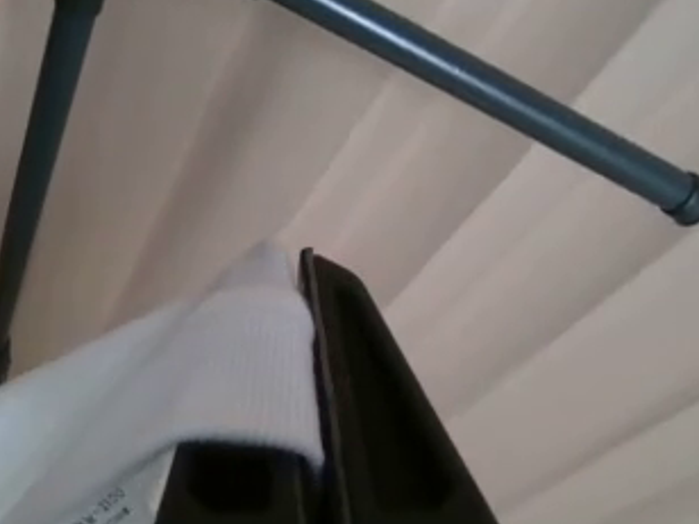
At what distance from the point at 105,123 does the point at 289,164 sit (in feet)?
0.615

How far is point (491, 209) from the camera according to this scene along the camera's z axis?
752mm

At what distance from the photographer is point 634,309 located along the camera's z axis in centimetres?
83.6

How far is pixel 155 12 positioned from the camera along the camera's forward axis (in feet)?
2.060

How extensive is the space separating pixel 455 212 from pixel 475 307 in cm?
14.6

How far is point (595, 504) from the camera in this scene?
1.141 m

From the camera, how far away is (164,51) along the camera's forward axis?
0.657m

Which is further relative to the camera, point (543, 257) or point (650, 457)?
point (650, 457)

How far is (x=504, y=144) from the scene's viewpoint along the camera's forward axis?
0.693m

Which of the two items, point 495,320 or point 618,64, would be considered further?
point 495,320

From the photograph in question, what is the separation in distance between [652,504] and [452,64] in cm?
99.6

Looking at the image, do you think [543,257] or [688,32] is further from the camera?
[543,257]

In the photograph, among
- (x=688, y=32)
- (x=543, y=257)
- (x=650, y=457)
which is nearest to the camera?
(x=688, y=32)

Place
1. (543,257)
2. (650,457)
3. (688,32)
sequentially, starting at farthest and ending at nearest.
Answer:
(650,457)
(543,257)
(688,32)

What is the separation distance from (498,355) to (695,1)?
0.449 meters

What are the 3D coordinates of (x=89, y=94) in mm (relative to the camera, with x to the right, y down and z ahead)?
(-249, -162, 689)

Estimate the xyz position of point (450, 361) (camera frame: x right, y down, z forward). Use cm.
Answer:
(12.1, 12.4, 93.3)

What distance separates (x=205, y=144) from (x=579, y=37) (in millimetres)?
344

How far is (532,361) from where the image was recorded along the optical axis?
91.6cm

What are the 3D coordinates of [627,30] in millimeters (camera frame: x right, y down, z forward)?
(209, -176, 611)

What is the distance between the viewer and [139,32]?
2.111 ft

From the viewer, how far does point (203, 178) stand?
0.761 metres

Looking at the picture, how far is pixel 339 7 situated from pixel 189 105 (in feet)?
1.396
